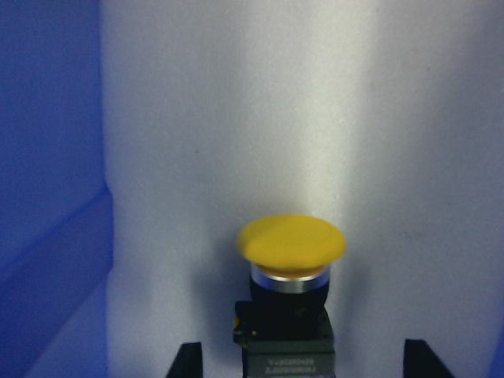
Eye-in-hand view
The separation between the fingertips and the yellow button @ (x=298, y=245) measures 44 millimetres.
